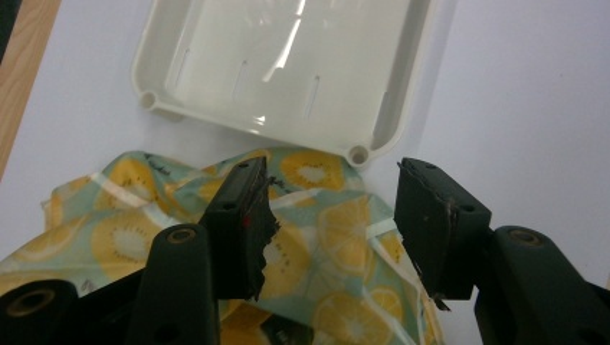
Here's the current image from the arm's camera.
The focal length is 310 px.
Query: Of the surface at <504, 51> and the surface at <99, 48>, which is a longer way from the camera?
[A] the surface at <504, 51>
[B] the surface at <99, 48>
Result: B
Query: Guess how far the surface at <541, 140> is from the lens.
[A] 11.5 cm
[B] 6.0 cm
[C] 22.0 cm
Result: C
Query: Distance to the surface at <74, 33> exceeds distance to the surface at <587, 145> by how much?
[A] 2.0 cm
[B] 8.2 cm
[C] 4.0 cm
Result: B
